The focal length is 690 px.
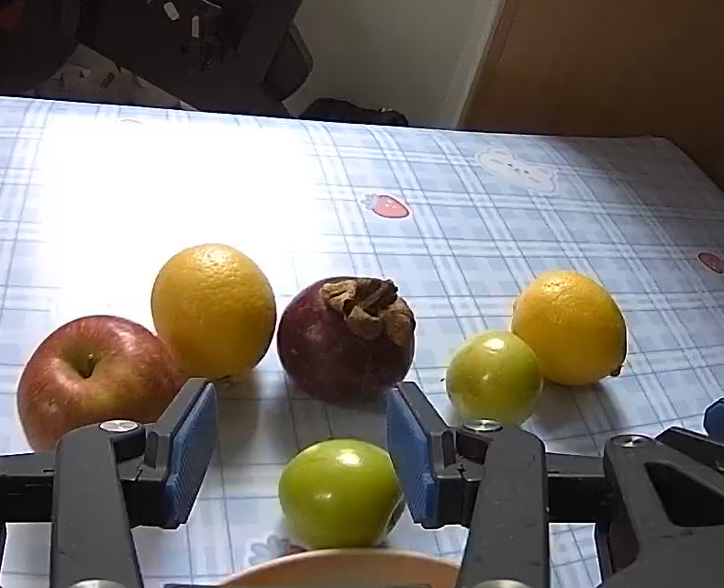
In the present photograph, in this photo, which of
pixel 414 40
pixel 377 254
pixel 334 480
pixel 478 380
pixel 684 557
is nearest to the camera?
pixel 684 557

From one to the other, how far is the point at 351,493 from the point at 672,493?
6.37 inches

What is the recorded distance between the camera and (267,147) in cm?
44.1

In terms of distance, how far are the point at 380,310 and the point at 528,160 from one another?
0.279 meters

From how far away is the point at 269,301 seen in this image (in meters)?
0.285

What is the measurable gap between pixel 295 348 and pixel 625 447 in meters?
0.201

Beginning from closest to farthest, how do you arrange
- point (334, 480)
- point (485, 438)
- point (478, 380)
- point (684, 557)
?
point (684, 557)
point (485, 438)
point (334, 480)
point (478, 380)

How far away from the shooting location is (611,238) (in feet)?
1.507

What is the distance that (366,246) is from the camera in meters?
0.390

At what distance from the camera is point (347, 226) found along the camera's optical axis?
1.310ft

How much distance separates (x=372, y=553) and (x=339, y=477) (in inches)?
1.18

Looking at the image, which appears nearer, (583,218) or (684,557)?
(684,557)

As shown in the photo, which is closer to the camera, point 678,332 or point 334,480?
point 334,480

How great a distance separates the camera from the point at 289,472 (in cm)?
24.7

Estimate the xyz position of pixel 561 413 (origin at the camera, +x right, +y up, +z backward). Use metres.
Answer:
(0.100, -0.061, -0.332)

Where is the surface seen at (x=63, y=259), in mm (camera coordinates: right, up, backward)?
(-151, 16, -324)

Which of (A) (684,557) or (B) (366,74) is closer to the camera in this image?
(A) (684,557)

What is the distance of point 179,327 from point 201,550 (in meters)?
0.090

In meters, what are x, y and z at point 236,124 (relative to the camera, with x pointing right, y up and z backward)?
(-0.086, 0.116, -0.454)

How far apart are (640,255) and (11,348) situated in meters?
0.394

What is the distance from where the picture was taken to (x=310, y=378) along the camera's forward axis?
0.932 feet

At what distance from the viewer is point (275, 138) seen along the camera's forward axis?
45.1 cm

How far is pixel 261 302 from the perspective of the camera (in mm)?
280
